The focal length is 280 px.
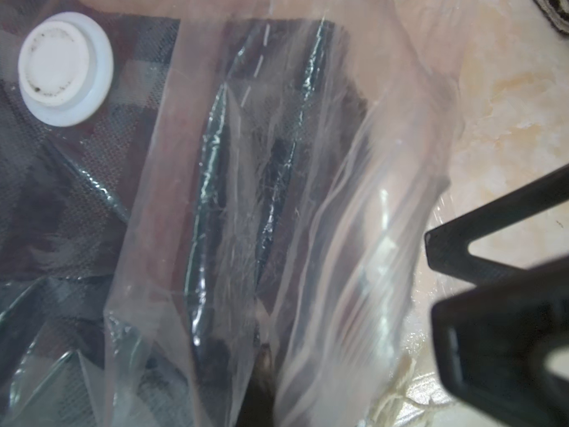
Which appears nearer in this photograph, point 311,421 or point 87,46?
point 311,421

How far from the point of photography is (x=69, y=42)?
0.383 ft

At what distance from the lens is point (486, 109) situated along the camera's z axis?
0.28 meters

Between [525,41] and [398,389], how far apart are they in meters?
0.35

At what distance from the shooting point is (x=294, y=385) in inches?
2.86

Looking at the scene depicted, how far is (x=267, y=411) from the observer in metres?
0.07

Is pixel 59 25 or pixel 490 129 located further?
pixel 490 129

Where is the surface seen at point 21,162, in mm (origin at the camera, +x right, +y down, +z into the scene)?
(-108, -20, 111)

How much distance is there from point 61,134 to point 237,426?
125 millimetres

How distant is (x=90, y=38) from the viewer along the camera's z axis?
116 mm

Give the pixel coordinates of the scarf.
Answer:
[9, 194]

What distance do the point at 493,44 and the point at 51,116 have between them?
0.39 metres

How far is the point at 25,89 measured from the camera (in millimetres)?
109

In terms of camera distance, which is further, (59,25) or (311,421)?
(59,25)

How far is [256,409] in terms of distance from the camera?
68mm

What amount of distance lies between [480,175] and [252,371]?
0.27 metres

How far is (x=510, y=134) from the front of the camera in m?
0.27

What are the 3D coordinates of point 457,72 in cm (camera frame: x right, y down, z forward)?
(17.2, -13.2, 27.7)
